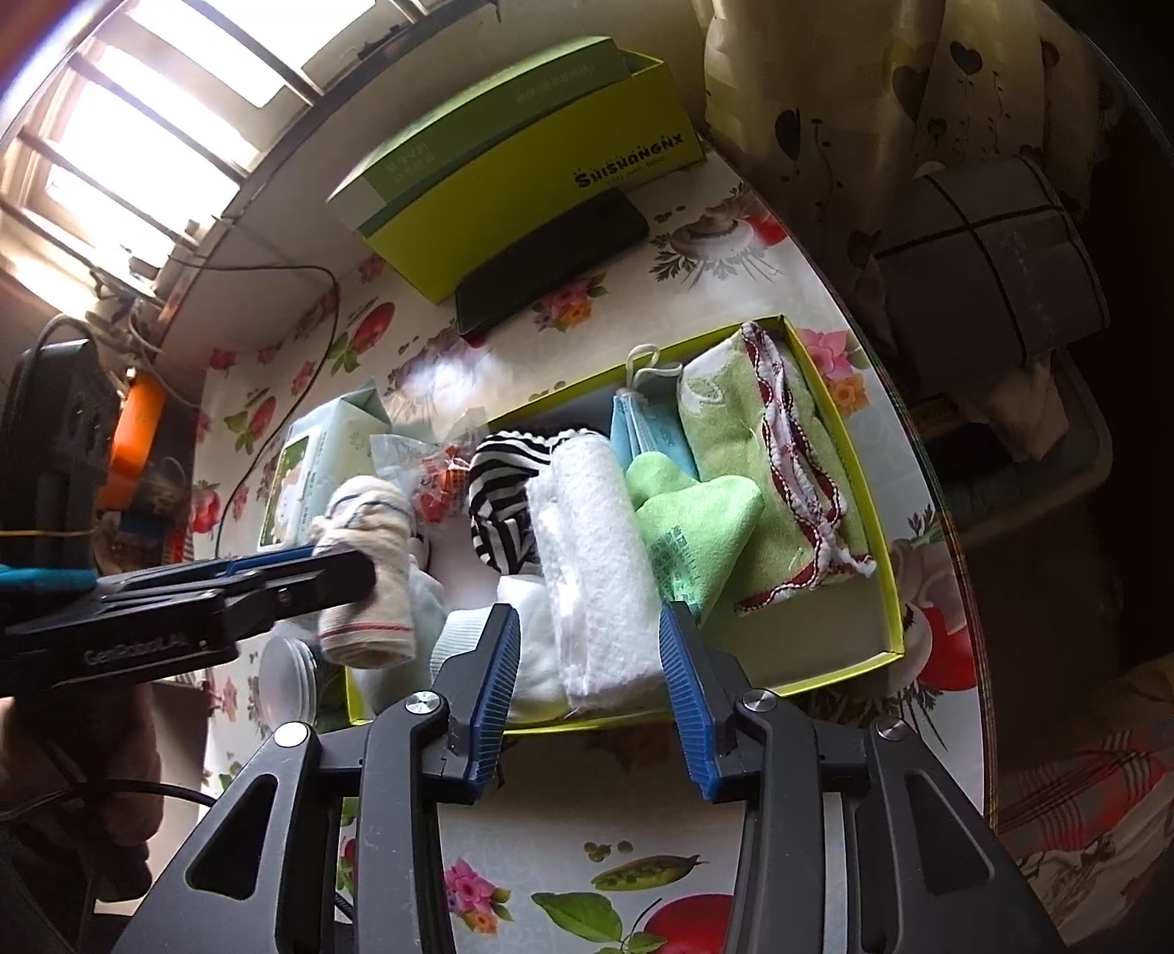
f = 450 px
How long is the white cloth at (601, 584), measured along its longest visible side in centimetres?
Somewhere around 10.7 cm.
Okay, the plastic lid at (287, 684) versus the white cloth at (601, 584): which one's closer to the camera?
The white cloth is closer.
